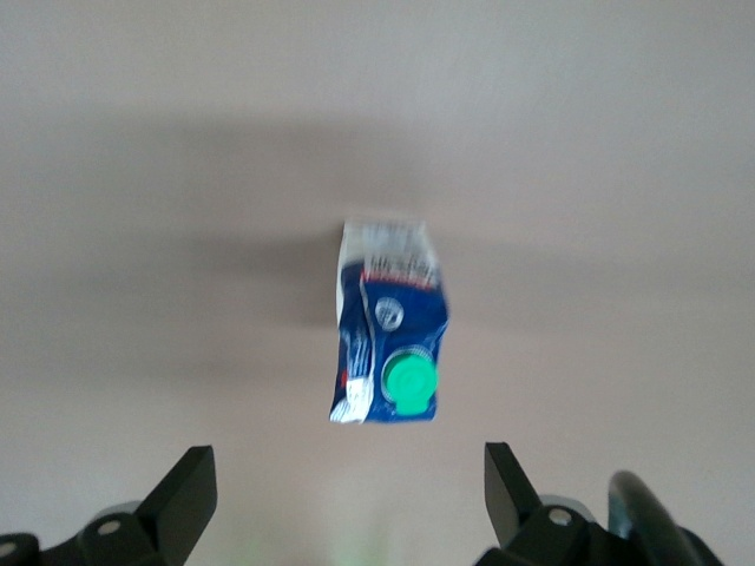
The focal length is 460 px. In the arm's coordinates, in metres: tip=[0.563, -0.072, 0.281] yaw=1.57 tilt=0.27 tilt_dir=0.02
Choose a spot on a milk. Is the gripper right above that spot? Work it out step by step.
Milk: pixel (389, 342)
Where the gripper would land: (357, 327)
Error right in the image ≈ 0.018 m
Error up in the image ≈ -0.008 m
Image right, in the arm's axes = (cos(yaw), sin(yaw)) = (cos(1.57), sin(1.57)) = (0.001, 1.000)
Image up, in the arm's axes = (-sin(yaw), cos(yaw)) = (-1.000, 0.001)
Move = error right × image right + error up × image up = 0.018 × (0.001, 1.000) + (-0.008) × (-1.000, 0.001) = (0.008, 0.018) m
New position = tip + move = (0.563, -0.072) + (0.008, 0.018) = (0.571, -0.054) m
Distance to move = √(0.008² + 0.018²) = 0.01970 m
Lined up (within 0.02 m)? 0.01970 < 0.02, so yes
